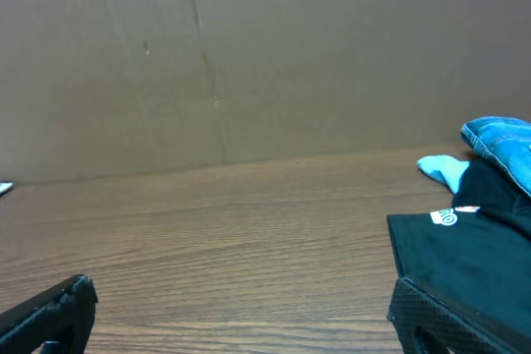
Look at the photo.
Question: How long is it, the light blue cloth at <445, 168>? Report lengths in millimetres.
Answer: About 67 mm

Question: What's the camera's distance to the light blue cloth at <445, 168>? Report lengths in millimetres.
Answer: About 464 mm

Question: what is distance of the garment at <517, 144> to the camera
Report lengths in millimetres.
Answer: About 395 mm

